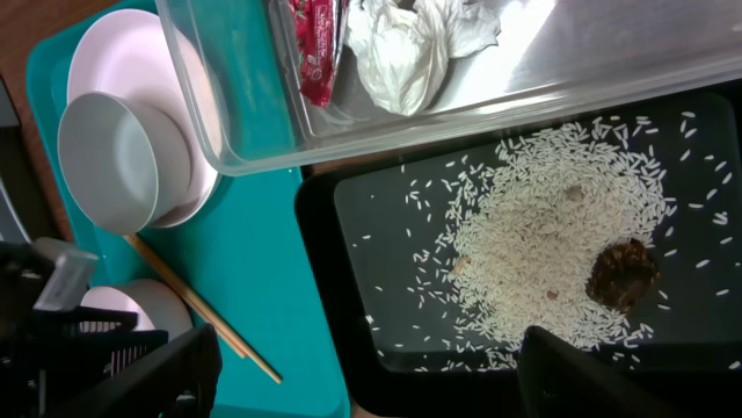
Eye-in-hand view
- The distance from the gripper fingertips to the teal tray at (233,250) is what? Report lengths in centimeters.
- approx. 28.1cm
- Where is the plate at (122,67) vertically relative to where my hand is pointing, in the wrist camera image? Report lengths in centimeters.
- up 4.5cm
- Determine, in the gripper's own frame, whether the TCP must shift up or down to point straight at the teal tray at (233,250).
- down
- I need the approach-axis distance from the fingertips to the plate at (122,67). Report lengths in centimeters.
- approx. 29.1cm
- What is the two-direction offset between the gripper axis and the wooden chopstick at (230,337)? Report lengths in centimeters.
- left 13.6cm / down 19.7cm
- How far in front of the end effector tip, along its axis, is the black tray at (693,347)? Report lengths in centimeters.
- approx. 10.2cm
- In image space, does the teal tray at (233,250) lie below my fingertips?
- no
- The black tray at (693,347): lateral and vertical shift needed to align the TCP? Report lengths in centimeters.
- right 19.9cm / down 10.2cm
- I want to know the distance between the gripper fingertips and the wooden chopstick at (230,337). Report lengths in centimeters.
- approx. 31.8cm
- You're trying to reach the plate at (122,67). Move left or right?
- left
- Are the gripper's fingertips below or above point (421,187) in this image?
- below
